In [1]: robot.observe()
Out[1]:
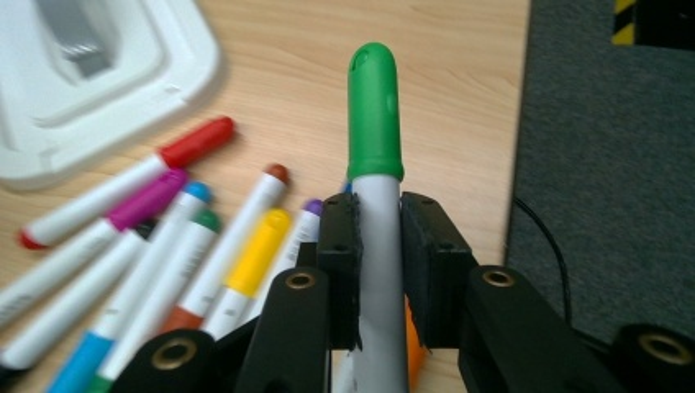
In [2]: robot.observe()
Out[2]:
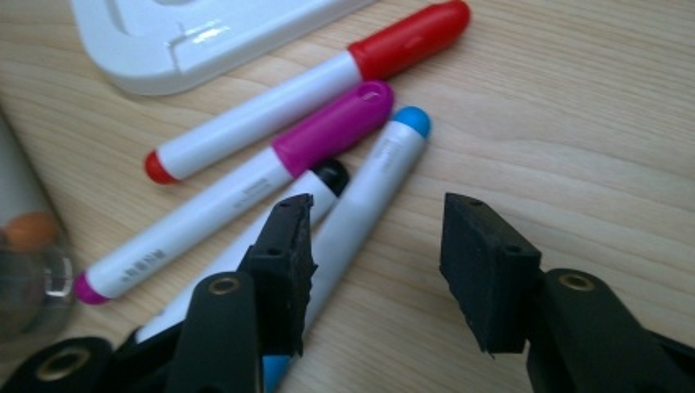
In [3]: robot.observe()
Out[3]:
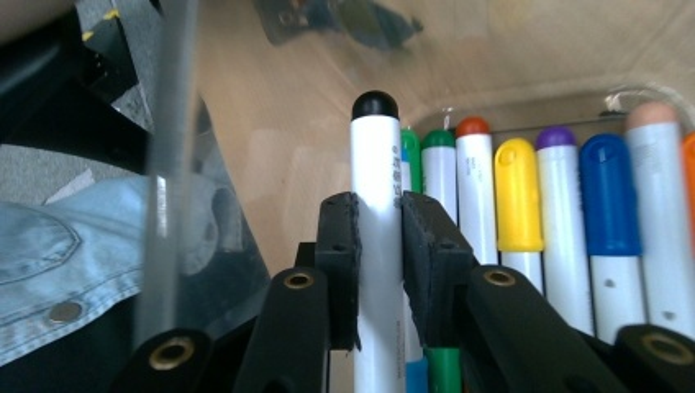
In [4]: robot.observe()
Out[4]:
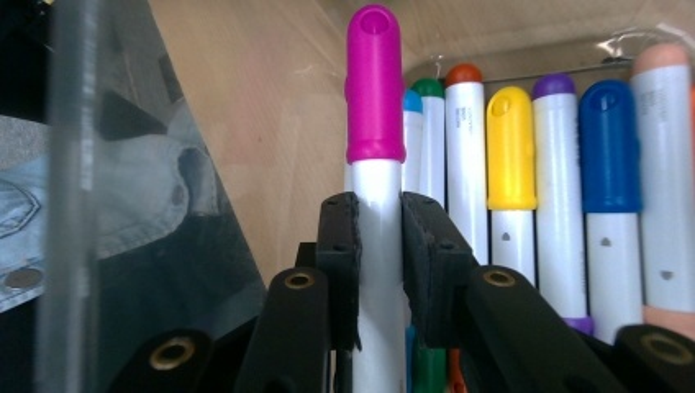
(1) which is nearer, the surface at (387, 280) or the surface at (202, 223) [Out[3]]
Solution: the surface at (387, 280)
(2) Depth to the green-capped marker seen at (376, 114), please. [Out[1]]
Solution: Roughly 114 millimeters from the viewpoint.
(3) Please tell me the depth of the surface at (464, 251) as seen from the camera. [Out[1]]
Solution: Looks like 74 millimeters.
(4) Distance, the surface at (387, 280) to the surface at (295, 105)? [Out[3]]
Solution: They're about 148 millimeters apart.
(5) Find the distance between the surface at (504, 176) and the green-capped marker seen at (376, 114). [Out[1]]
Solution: It's about 119 millimeters.
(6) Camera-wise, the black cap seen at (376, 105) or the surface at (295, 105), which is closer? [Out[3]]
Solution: That's the black cap seen at (376, 105).
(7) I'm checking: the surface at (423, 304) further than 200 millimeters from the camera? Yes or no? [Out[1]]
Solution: No
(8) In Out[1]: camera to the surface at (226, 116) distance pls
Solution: 218 millimeters from the camera.
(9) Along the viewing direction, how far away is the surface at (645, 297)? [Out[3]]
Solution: The camera is 127 millimeters from the surface at (645, 297).
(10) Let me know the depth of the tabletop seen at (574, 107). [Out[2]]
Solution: The depth is 129 millimeters.
